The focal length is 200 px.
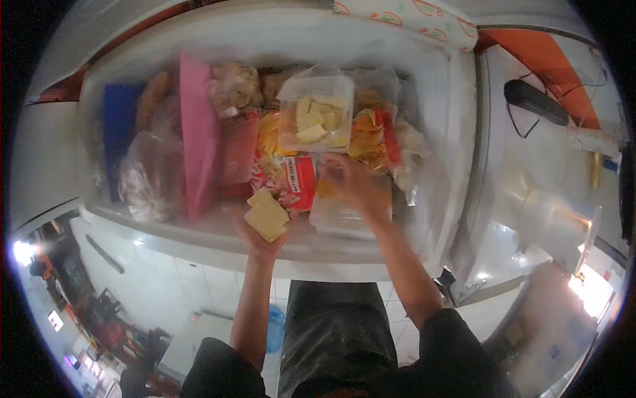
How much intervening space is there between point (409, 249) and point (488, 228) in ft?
0.886

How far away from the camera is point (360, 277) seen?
1.494ft

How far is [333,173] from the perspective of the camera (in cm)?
37.5

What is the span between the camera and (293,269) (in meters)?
0.469

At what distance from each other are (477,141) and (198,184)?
0.748 m

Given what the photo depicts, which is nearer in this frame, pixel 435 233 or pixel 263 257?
pixel 263 257

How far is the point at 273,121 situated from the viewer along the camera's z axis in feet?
1.704

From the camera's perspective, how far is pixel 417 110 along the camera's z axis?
1.701 feet

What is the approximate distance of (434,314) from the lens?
275 mm

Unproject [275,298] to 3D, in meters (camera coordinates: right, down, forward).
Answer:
(-0.371, 0.817, 1.417)

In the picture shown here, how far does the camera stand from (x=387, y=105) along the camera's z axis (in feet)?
1.573

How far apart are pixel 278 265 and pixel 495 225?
0.561m

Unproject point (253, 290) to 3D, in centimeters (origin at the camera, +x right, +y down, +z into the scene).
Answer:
(-13.5, 18.6, 34.9)

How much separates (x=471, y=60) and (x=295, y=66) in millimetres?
540

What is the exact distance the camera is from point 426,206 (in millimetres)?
483

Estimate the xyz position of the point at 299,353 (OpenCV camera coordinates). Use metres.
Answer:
(-0.063, 0.415, 0.411)

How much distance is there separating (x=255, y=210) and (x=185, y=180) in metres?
0.235

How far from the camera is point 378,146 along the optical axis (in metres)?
0.495

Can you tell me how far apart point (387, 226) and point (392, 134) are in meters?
0.255
